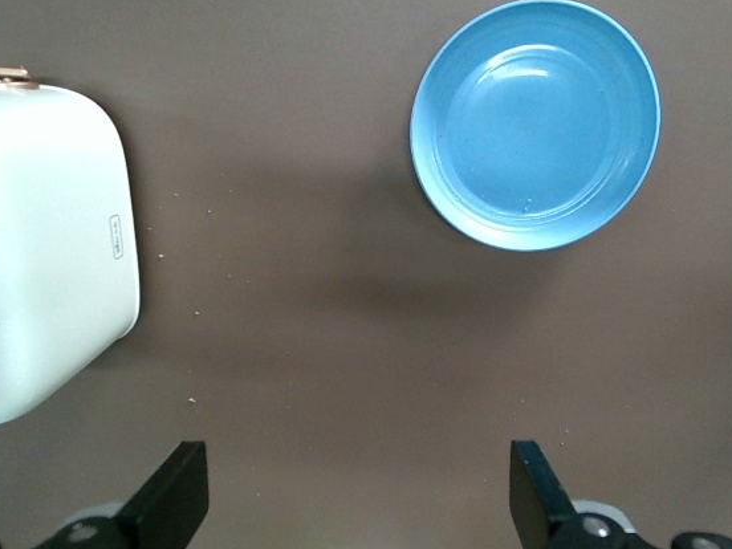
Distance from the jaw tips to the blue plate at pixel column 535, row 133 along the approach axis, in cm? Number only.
28.1

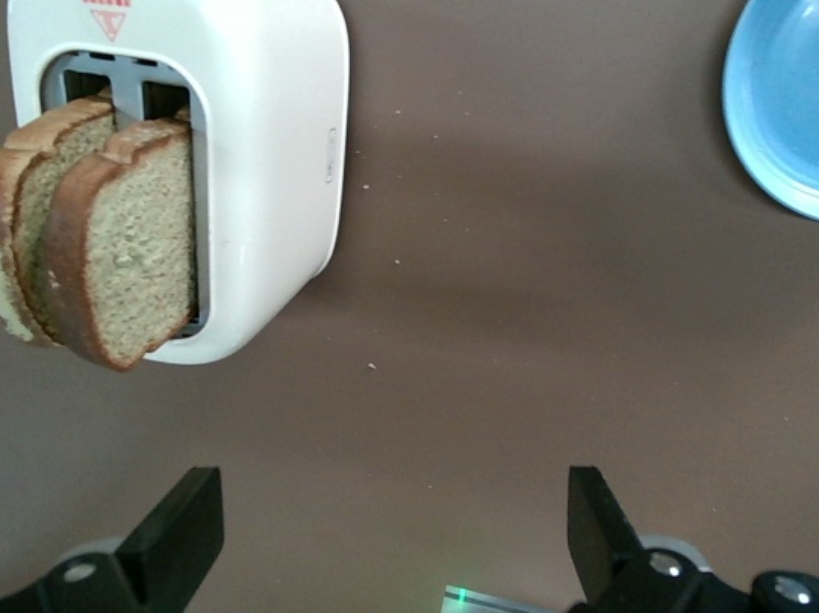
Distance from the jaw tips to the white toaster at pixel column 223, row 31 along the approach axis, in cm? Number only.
11.5

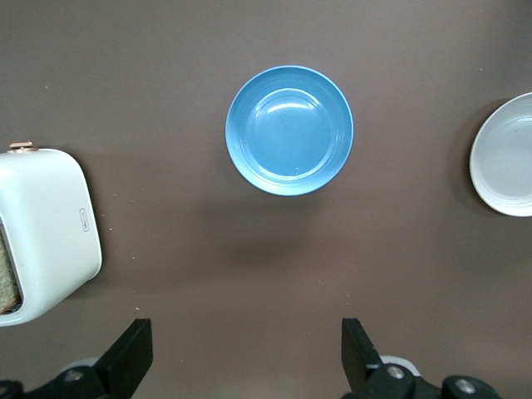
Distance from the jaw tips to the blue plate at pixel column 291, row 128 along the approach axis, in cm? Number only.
36.7

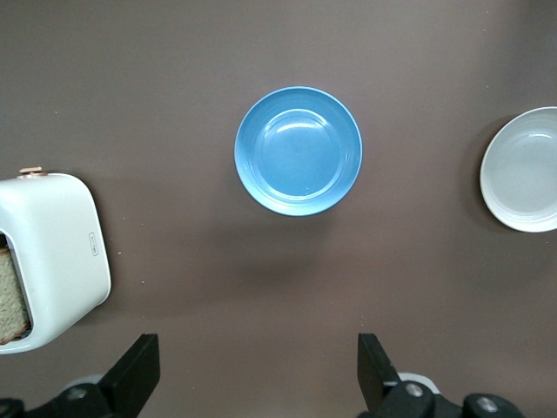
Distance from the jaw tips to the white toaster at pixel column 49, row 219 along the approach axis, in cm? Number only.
28.5

